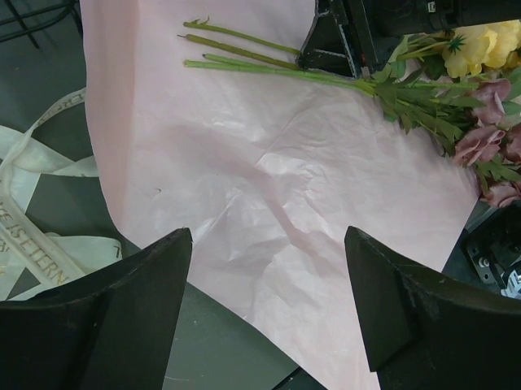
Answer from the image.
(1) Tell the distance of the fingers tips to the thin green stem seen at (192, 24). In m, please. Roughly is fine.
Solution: Approximately 0.25 m
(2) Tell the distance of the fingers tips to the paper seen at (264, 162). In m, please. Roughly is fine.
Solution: Approximately 0.18 m
